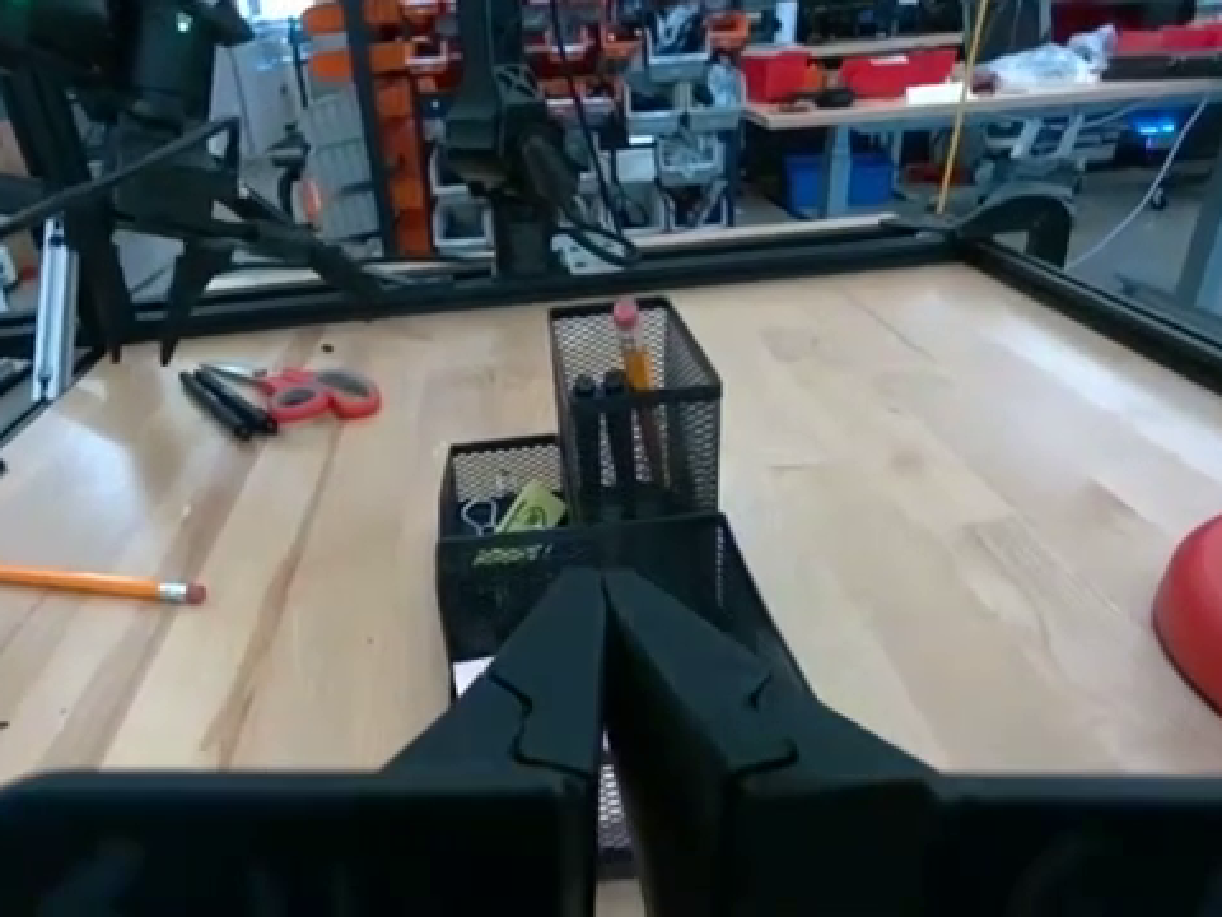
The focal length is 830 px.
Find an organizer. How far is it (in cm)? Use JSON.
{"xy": [668, 416], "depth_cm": 27.5}
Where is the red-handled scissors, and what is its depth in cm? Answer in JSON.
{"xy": [304, 393], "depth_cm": 53.2}
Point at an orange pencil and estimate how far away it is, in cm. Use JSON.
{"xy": [131, 587], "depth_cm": 36.6}
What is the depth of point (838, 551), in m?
0.349
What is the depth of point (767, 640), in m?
0.249
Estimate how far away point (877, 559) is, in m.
0.341
